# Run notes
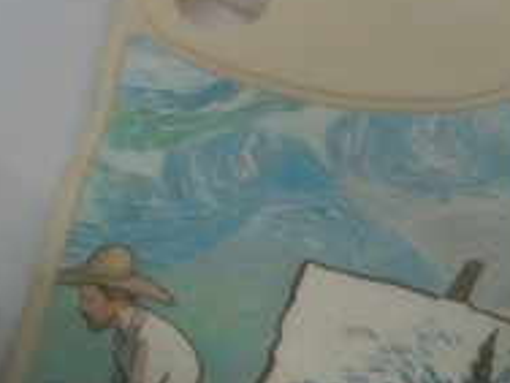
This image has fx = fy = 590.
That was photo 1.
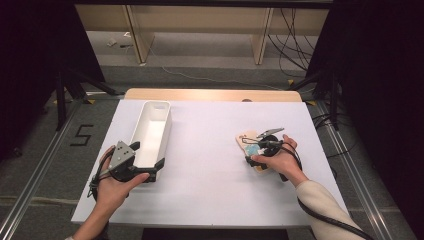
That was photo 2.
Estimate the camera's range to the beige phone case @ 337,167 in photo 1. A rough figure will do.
~108 millimetres
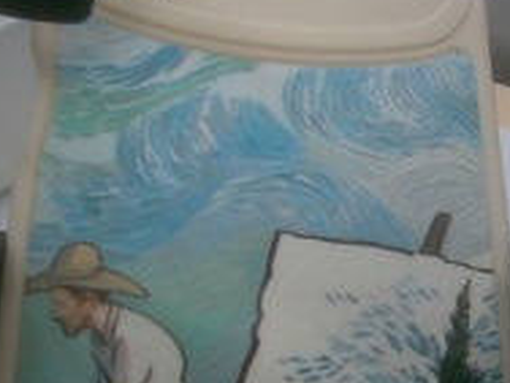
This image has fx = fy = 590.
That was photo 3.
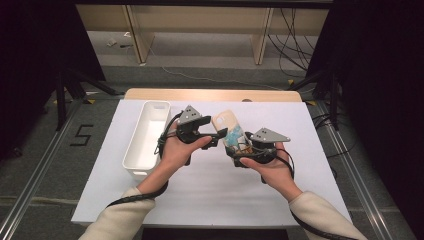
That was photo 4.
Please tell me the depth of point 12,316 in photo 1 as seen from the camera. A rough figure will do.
~100 millimetres
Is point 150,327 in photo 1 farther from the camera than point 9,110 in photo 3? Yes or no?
no
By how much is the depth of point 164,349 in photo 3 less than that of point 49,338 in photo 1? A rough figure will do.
25 millimetres
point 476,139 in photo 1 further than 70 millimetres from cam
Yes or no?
yes
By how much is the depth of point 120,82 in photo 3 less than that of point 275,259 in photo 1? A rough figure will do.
21 millimetres
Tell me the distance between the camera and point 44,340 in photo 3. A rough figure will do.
~71 millimetres
